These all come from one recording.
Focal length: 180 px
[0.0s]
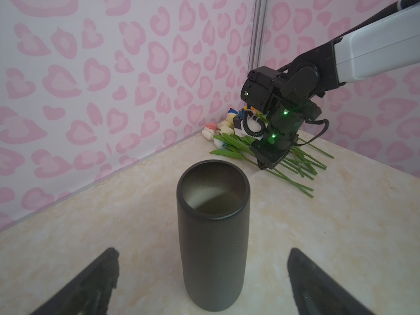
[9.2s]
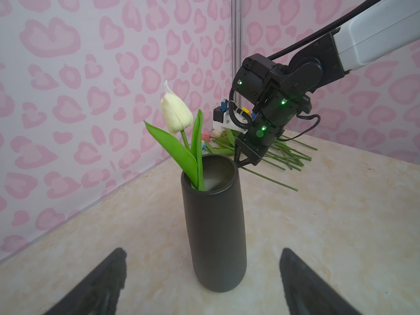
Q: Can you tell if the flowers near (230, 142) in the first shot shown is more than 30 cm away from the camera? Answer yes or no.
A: Yes.
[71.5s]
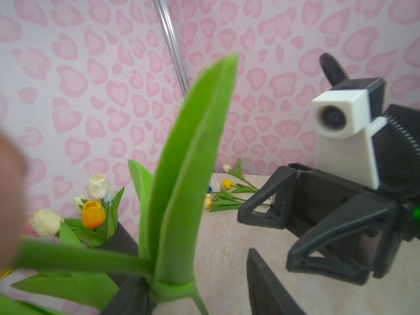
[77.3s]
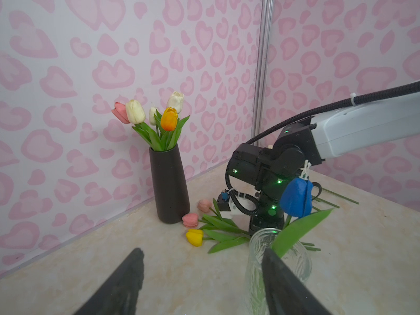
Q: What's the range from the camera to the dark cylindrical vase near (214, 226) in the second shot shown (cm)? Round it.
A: 21 cm.
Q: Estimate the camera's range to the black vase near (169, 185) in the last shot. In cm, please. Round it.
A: 44 cm.
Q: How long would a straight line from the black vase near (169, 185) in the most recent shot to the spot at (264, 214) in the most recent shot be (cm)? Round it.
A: 23 cm.
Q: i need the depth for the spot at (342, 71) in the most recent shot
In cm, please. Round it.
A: 61 cm.
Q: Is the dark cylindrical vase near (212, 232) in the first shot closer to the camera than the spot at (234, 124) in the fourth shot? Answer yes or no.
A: Yes.
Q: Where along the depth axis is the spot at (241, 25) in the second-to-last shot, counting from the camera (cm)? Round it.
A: 58 cm.
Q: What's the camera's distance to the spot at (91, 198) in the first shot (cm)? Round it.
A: 42 cm.
